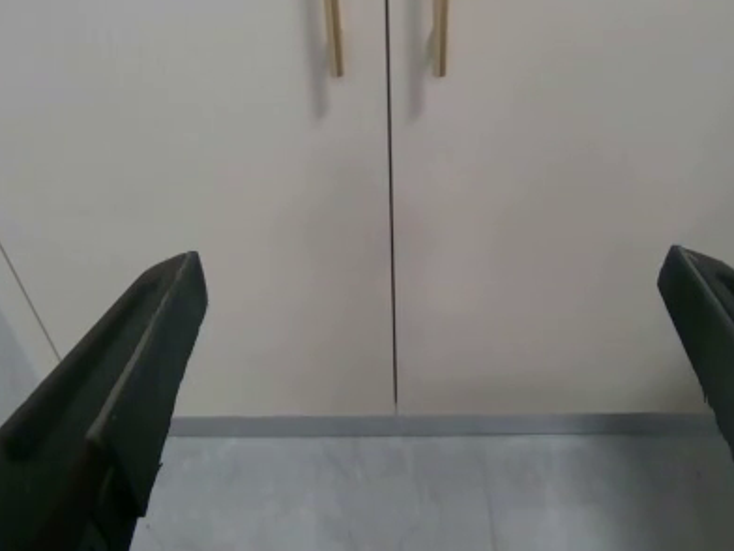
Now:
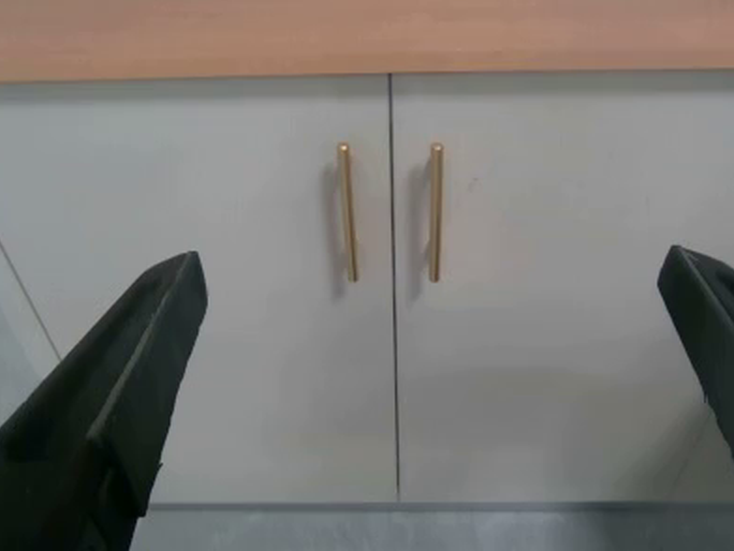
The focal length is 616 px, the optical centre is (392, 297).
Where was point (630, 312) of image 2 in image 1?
[679, 138]
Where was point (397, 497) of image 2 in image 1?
[395, 408]
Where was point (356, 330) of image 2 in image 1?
[344, 166]
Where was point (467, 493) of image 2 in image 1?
[475, 403]
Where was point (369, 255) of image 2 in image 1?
[359, 49]
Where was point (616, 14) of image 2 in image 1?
out of view
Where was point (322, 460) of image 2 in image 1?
[306, 355]
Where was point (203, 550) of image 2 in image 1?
[169, 475]
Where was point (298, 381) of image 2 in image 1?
[274, 241]
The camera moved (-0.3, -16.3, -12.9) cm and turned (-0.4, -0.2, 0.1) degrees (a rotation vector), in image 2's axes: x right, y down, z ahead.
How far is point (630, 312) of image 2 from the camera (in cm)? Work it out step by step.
Match in image 1: (679, 138)
Lens distortion: small
With the camera's turn undone = (679, 138) rotated by (0.4, 0.2, -0.1) degrees = (682, 133)
Shift in y = 133 − 312 = -179 px
Pixels from centre = 133 − 297 = -164 px
Depth = (focal length × move down − pixels from centre × move ahead) ÷ shift = (616 × (-16.3) − (-164) × (-12.9)) ÷ (-179) = (-10040.8 − 2115.6) ÷ (-179) = -12156.4 ÷ (-179) = 67.9 cm
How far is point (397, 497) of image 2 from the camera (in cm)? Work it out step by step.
Match in image 1: (395, 408)
Lens distortion: small
With the camera's turn undone = (395, 408) rotated by (0.4, 0.2, -0.1) degrees = (397, 404)
Shift in y = 404 − 497 = -93 px
Pixels from centre = 404 − 297 = 107 px
Depth = (focal length × move down − pixels from centre × move ahead) ÷ shift = (616 × (-16.3) − 107 × (-12.9)) ÷ (-93) = (-10040.8 − (-1380.3)) ÷ (-93) = -8660.5 ÷ (-93) = 93.1 cm
